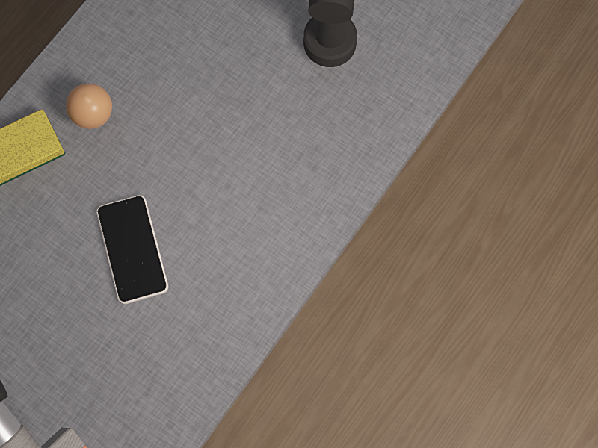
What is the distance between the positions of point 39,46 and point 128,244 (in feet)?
3.921

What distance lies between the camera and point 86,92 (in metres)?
1.455

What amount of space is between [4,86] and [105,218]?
112.7cm

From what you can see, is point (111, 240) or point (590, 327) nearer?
point (111, 240)

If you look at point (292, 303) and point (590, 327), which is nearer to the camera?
point (292, 303)

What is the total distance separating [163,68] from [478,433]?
1.141 meters

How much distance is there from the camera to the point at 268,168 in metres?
1.492

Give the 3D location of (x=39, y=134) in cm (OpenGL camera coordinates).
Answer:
(-38.0, 13.2, -148.1)

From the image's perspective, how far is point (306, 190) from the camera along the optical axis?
4.864 feet

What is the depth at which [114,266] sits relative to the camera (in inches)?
56.78

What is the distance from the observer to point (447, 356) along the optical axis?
226.3cm

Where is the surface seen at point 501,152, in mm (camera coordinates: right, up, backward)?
(480, 169, -2399)

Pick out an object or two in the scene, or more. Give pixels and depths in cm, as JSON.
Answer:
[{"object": "phone", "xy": [131, 249], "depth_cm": 144.9}]

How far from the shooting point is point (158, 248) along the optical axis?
1451 millimetres

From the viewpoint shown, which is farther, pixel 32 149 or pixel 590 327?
pixel 590 327

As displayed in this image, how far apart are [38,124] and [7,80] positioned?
1.043 m

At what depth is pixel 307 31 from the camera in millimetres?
1516

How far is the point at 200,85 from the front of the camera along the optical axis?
1530mm
